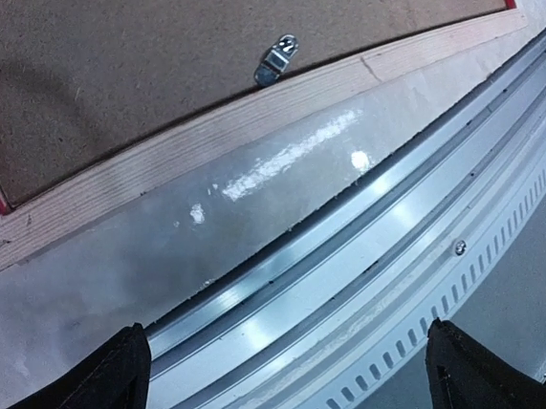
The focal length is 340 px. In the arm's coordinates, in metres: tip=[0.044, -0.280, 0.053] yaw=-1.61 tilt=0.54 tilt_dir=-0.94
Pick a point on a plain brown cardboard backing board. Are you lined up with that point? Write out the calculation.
Plain brown cardboard backing board: pixel (103, 48)
Spot straight below the gripper: (235, 286)
Gap right in the image ~ -0.048 m
Gap up in the image ~ 0.096 m
Image right, in the arm's axes = (cos(yaw), sin(yaw)) = (cos(-1.61), sin(-1.61)) = (-0.039, -0.999)
Image up, in the arm's axes = (-sin(yaw), cos(yaw)) = (0.999, -0.039)
Move = gap right * image right + gap up * image up = -0.048 * (-0.039, -0.999) + 0.096 * (0.999, -0.039) = (0.098, 0.044) m
New position = tip + move = (0.044, -0.280) + (0.098, 0.044) = (0.142, -0.236) m
Distance to move = sqrt(0.098**2 + 0.044**2) = 0.107 m
Lined up (within 0.02 m)? 0.107 >= 0.02, so no
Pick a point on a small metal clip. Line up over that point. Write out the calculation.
Small metal clip: pixel (275, 60)
Spot straight below the gripper: (235, 286)
Gap right in the image ~ 0.017 m
Gap up in the image ~ 0.092 m
Image right, in the arm's axes = (cos(yaw), sin(yaw)) = (cos(-1.61), sin(-1.61)) = (-0.039, -0.999)
Image up, in the arm's axes = (-sin(yaw), cos(yaw)) = (0.999, -0.039)
Move = gap right * image right + gap up * image up = 0.017 * (-0.039, -0.999) + 0.092 * (0.999, -0.039) = (0.091, -0.021) m
New position = tip + move = (0.044, -0.280) + (0.091, -0.021) = (0.135, -0.301) m
Distance to move = sqrt(0.091**2 + (-0.021)**2) = 0.093 m
Lined up before the move (within 0.02 m)? 0.093 >= 0.02, so no
